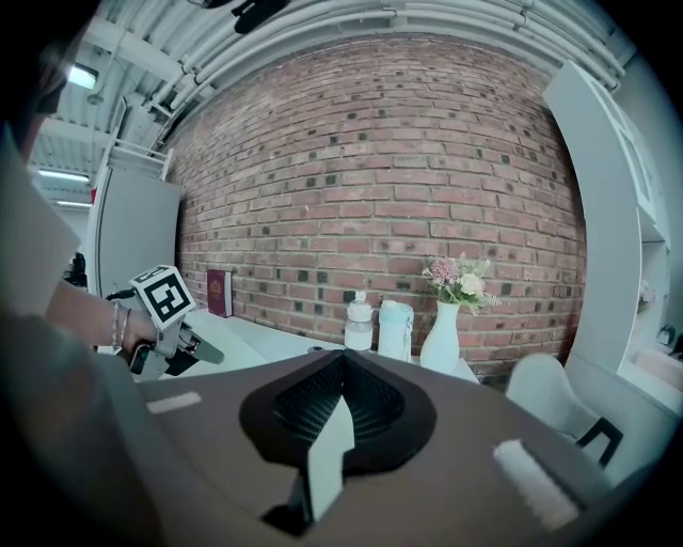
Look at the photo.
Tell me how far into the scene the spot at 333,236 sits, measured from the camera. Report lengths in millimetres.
About 535 mm.
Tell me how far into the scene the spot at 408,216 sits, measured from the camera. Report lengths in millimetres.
About 463 mm.
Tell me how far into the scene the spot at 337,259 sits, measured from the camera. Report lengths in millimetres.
About 533 mm.
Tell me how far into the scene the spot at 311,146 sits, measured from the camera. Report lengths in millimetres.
About 534 mm.
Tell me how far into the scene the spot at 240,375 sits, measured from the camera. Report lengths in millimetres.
About 62 mm.
